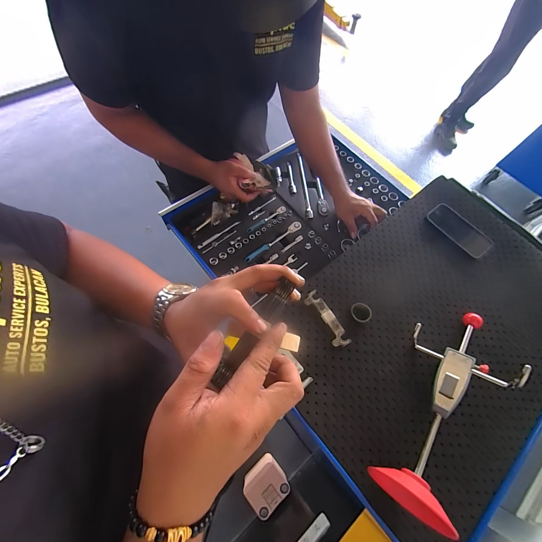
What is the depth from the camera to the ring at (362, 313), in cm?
51.2
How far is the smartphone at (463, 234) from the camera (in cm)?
62.1
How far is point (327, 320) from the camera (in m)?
0.51
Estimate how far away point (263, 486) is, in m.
1.03
